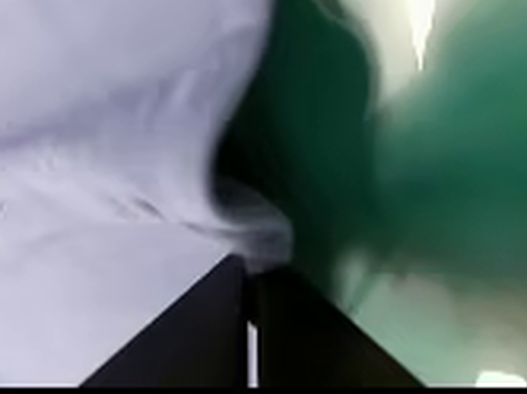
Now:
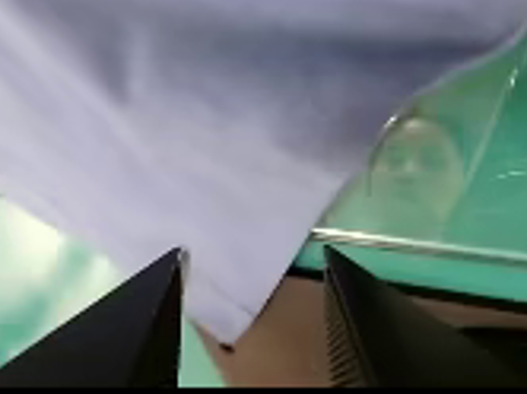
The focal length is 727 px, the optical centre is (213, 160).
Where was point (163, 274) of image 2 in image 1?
on the gripper
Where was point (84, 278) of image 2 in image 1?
out of view
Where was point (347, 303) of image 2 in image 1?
on the gripper
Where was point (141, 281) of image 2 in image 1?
on the gripper
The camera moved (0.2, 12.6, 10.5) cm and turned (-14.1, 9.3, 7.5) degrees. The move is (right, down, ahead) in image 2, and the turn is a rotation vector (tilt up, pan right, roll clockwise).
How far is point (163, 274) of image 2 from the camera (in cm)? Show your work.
Same point in image 1: it moves with the camera, so can't triangulate
Estimated depth ≈ 14.9 cm
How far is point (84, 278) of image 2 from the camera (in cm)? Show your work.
Same point in image 1: out of view, so can't triangulate
Estimated depth ≈ 29.4 cm
